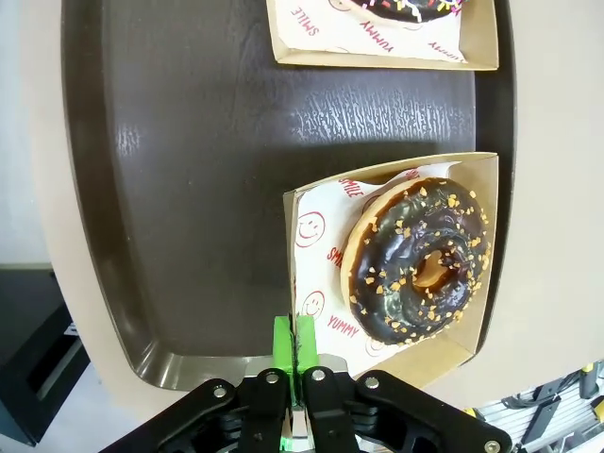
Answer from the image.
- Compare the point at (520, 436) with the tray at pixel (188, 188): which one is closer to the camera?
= tray at pixel (188, 188)
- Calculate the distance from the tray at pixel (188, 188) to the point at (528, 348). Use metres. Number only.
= 0.351
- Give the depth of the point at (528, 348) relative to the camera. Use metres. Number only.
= 0.284
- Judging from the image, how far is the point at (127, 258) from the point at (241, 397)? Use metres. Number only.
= 0.178
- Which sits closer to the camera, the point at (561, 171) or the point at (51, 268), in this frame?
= point at (561, 171)
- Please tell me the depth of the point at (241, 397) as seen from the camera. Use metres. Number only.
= 0.093
